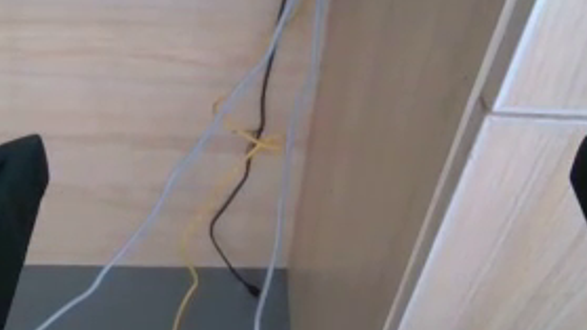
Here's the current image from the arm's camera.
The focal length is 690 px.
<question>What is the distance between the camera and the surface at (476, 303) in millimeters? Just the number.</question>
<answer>514</answer>
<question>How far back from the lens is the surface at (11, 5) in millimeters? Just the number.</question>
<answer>900</answer>
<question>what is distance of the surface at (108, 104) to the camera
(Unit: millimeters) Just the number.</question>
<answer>1015</answer>
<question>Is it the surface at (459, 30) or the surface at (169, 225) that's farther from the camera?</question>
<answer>surface at (169, 225)</answer>
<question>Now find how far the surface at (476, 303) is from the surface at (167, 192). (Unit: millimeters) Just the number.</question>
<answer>716</answer>
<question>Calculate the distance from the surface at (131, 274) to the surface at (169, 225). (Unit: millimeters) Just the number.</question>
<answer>130</answer>
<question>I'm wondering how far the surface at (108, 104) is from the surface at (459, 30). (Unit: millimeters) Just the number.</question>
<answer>702</answer>
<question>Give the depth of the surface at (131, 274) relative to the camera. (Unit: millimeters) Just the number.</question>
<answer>1254</answer>
